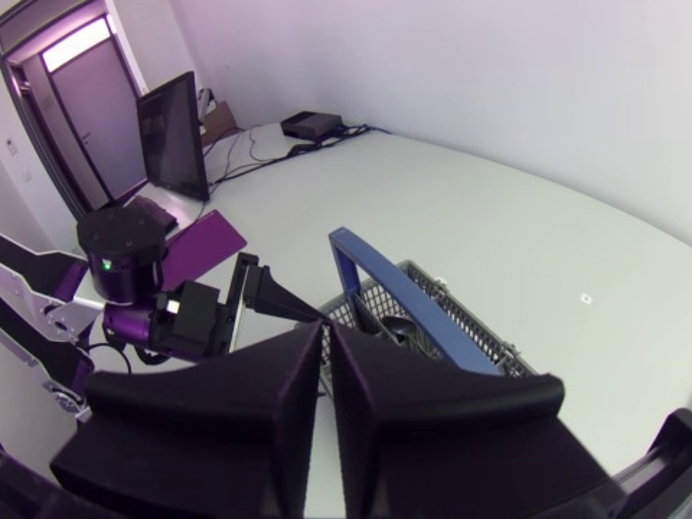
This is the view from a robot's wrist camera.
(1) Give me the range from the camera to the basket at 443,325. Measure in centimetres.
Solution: About 18.7 cm.
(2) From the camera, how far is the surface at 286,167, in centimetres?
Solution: It's roughly 93.0 cm from the lens.
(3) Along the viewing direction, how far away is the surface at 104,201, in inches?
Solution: The camera is 136.6 in from the surface at 104,201.
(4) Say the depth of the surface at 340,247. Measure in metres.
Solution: The surface at 340,247 sits about 0.276 m away.
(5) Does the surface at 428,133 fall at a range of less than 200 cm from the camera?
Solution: Yes
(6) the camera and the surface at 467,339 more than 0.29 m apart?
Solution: No
